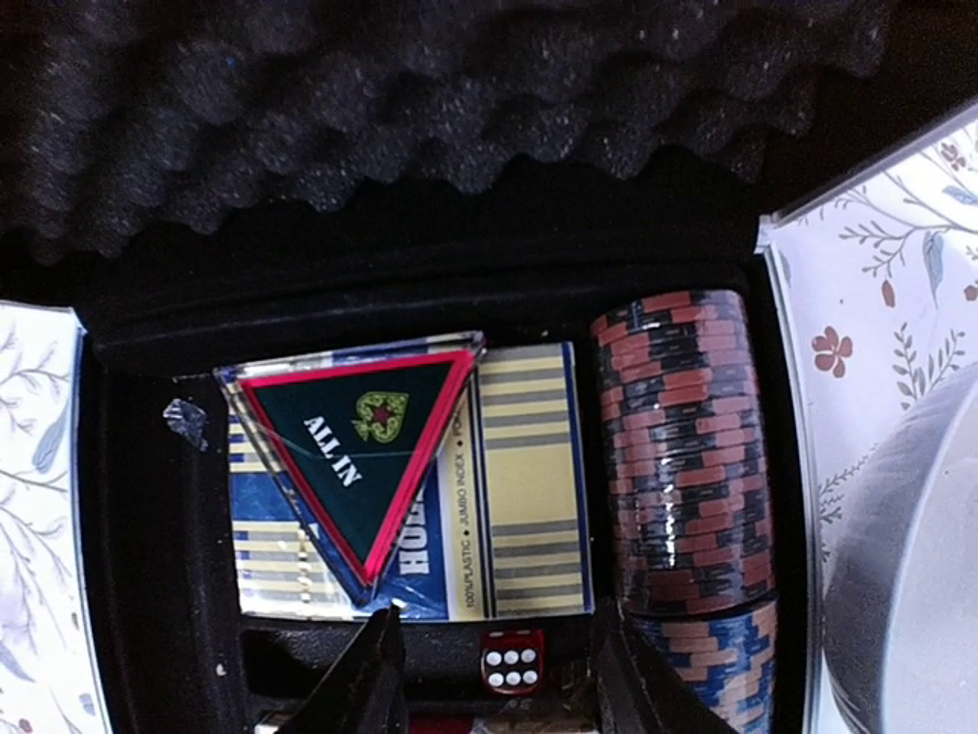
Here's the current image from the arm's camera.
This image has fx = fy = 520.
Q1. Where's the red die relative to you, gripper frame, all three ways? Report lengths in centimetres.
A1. Right: 0.3 cm, down: 2.5 cm, forward: 1.0 cm.

